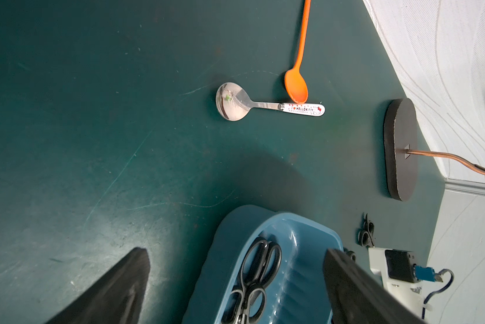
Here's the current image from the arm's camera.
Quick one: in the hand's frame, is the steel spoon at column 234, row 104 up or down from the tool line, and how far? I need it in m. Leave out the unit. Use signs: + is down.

-0.037

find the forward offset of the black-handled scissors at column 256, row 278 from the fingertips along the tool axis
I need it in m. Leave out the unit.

0.080

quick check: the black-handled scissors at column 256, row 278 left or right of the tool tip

right

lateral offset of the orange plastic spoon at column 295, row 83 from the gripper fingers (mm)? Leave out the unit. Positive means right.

74

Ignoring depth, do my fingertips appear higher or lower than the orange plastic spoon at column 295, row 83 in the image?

Lower

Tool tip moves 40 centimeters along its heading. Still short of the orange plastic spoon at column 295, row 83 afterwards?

No

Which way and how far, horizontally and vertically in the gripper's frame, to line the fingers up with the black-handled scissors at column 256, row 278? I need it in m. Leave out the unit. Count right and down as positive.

[0.022, 0.142]

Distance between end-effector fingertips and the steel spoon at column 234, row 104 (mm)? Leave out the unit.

139

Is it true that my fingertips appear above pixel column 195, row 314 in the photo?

Yes

